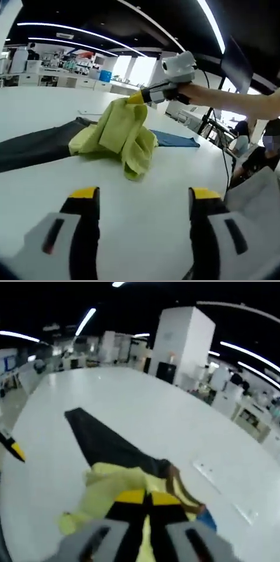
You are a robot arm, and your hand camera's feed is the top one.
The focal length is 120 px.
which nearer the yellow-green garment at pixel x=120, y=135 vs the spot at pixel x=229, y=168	The yellow-green garment at pixel x=120, y=135.
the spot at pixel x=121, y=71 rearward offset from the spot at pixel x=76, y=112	542.3 centimetres.
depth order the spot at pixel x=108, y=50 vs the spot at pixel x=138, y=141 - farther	The spot at pixel x=108, y=50.
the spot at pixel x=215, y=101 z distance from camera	26.7 centimetres.
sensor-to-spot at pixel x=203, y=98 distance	27.2 centimetres.
